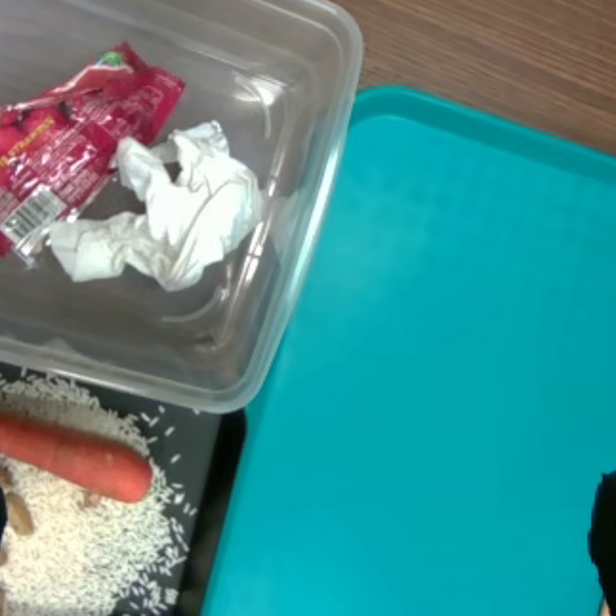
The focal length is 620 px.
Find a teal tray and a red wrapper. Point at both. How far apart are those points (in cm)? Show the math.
Teal tray: pixel (529, 266), depth ≈ 40.1 cm
Red wrapper: pixel (20, 170), depth ≈ 32.2 cm
Offset across the image ≈ 29.9 cm
Depth offset = 40.1 - 32.2 = 7.9 cm
Distance = √(offset across the image² + depth offset²) = √(29.9² + 7.9²) = 30.9 cm
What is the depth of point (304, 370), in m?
0.379
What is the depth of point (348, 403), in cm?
38.6
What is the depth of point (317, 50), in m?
0.304
